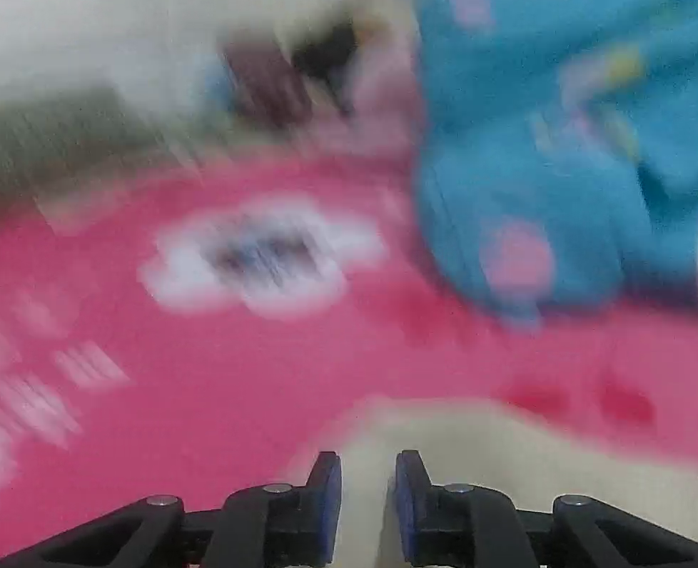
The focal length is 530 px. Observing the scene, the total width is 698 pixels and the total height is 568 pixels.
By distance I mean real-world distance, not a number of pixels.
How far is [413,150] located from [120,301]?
468mm

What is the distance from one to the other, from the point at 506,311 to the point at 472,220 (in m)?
0.089

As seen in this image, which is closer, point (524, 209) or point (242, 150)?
point (524, 209)

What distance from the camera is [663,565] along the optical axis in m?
0.056

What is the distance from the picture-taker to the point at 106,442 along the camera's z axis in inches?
11.73

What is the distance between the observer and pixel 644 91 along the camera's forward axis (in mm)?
549

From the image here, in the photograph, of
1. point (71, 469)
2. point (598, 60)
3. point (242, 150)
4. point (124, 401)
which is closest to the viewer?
point (71, 469)

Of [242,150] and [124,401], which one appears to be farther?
[242,150]

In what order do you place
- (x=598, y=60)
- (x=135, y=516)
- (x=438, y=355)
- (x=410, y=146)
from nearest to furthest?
1. (x=135, y=516)
2. (x=438, y=355)
3. (x=598, y=60)
4. (x=410, y=146)

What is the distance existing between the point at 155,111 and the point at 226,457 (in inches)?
38.95

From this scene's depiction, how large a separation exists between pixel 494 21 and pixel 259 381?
1.913ft

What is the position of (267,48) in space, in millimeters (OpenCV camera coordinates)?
(-182, -525, 1098)

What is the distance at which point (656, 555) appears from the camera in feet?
0.210

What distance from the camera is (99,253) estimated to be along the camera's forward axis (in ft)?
1.951

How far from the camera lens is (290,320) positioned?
44.7 cm

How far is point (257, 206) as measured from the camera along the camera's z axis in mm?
705

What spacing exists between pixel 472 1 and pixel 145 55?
71.7cm

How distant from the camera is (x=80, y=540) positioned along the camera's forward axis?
7.1 centimetres

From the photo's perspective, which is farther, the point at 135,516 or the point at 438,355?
the point at 438,355

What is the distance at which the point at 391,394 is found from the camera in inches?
13.94

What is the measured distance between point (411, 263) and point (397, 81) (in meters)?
0.375

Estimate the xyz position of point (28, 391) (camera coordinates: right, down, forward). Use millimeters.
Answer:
(-242, 74, 342)

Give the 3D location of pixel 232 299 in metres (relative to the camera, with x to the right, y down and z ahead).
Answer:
(-0.107, 0.013, 0.483)
